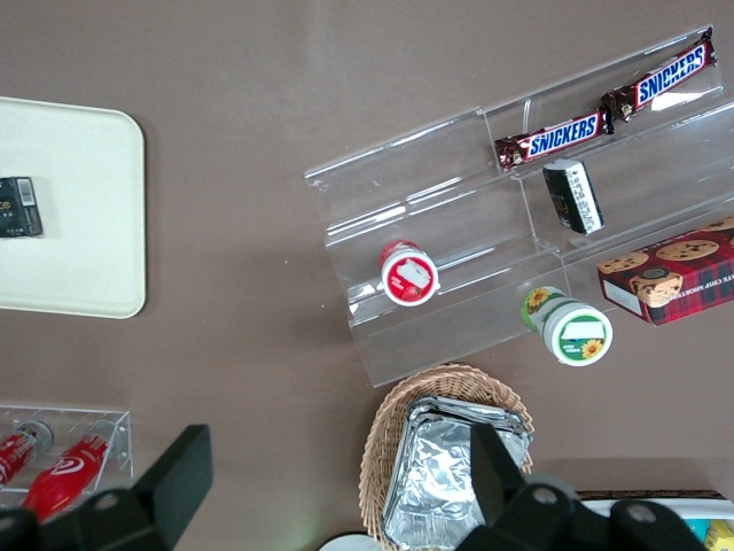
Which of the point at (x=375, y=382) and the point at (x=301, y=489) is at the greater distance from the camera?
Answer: the point at (x=301, y=489)
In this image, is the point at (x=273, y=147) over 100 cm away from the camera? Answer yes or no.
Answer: no
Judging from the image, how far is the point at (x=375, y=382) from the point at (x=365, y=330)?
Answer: 6.6 cm
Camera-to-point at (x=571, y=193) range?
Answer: 43.8 cm
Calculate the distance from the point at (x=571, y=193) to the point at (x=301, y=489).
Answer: 53.3 cm
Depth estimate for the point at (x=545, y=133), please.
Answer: 47.9 cm
